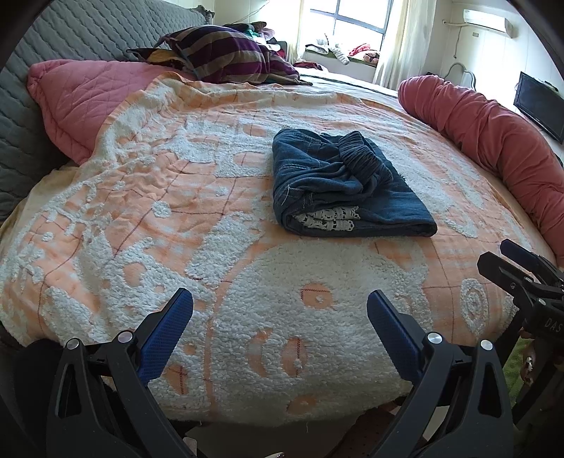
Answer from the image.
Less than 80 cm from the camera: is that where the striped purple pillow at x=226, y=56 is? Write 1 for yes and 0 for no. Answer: 1
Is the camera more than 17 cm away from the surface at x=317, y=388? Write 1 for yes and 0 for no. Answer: 0
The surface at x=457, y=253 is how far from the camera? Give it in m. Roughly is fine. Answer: Roughly 0.20 m
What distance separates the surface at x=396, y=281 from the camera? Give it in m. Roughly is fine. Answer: Roughly 0.18 m
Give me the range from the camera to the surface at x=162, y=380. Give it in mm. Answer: Roughly 109 mm
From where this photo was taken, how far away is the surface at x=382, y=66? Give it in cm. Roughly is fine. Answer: Roughly 201 cm
